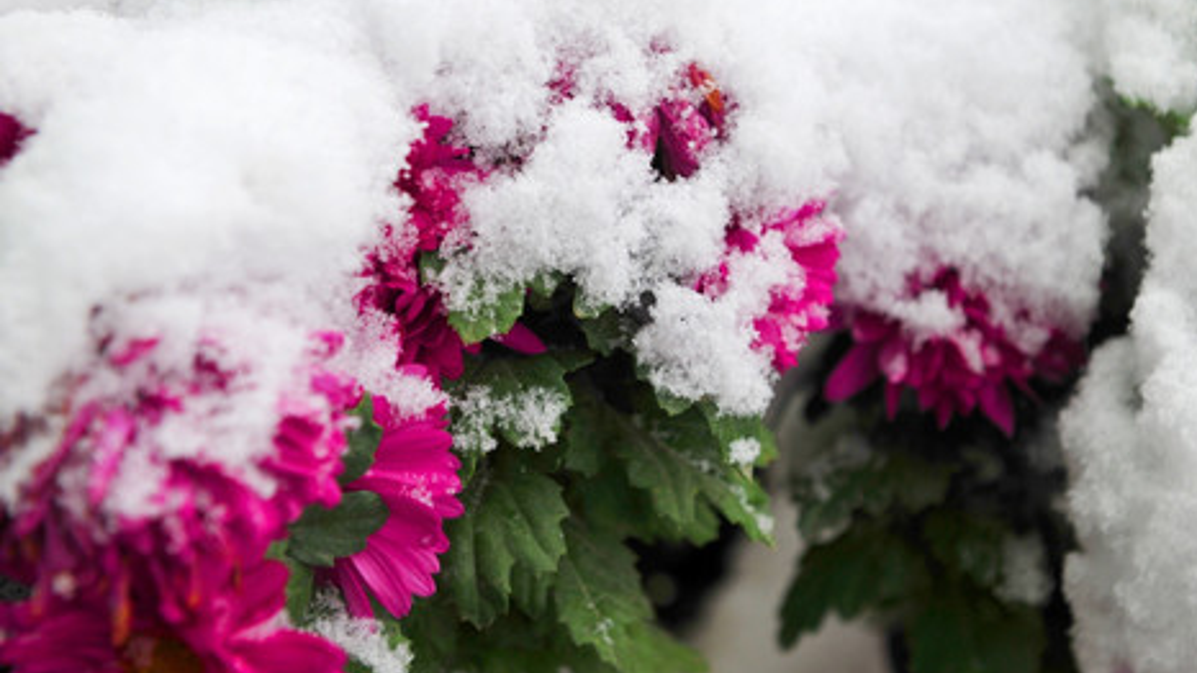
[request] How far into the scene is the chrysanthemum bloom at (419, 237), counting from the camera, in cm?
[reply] about 31.7 cm
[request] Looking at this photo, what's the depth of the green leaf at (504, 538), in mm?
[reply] about 344 mm
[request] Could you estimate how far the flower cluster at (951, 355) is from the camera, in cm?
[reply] about 38.7 cm
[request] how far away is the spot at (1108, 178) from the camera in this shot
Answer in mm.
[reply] about 411 mm
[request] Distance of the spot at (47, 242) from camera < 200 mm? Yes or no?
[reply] no
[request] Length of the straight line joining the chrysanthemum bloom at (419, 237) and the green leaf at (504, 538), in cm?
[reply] about 6.8 cm
